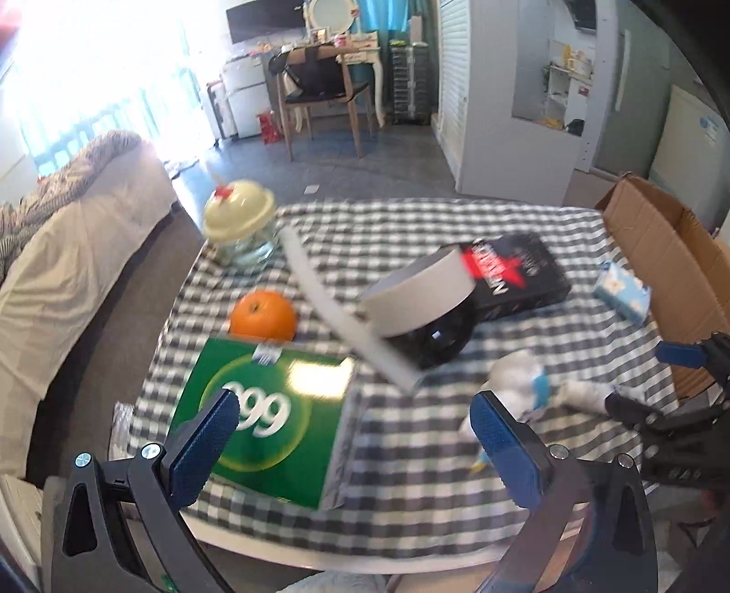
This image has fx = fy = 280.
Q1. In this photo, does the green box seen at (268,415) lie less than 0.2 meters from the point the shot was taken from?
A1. Yes

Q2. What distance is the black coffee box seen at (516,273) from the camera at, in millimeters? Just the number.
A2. 224

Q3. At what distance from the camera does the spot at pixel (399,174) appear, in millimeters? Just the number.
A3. 1390

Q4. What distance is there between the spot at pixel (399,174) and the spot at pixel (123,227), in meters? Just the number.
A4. 1.514

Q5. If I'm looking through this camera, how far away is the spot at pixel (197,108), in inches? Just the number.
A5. 84.3

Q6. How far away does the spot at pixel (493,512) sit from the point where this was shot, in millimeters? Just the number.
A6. 135

